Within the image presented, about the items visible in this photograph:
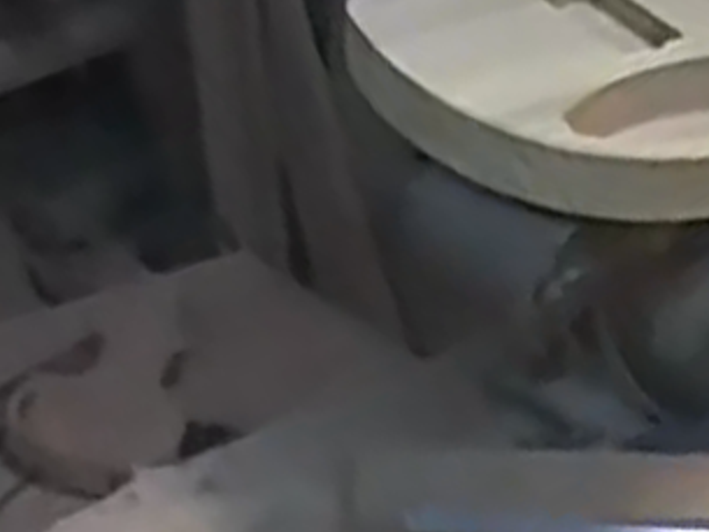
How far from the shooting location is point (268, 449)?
124.0cm

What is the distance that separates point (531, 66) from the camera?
3.415 feet

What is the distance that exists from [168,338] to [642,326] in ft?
2.460

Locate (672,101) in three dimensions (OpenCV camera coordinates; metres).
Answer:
(0.187, -0.097, 1.037)

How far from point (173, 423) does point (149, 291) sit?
0.766 ft

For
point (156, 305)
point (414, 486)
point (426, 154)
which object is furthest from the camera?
point (156, 305)

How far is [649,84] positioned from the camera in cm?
103.7

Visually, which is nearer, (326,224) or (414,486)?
(414,486)

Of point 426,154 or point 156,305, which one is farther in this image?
point 156,305

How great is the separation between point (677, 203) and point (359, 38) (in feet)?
0.674

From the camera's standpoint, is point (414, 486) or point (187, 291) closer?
point (414, 486)

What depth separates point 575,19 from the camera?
3.648 ft

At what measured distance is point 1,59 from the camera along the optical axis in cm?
188.7

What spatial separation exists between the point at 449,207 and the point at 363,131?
767 mm

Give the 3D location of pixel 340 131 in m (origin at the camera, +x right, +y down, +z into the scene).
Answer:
(-0.014, -0.136, 1.803)

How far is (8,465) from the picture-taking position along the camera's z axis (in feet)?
5.493

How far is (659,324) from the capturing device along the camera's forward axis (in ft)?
3.770

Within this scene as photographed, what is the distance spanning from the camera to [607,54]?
3.502 feet

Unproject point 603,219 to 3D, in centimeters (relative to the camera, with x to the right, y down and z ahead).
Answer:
(14.0, -2.6, 99.4)

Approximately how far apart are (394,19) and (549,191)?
16.1cm

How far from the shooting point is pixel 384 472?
1.175 meters

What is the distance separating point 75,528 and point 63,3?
838mm

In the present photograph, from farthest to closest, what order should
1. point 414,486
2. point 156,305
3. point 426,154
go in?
1. point 156,305
2. point 414,486
3. point 426,154
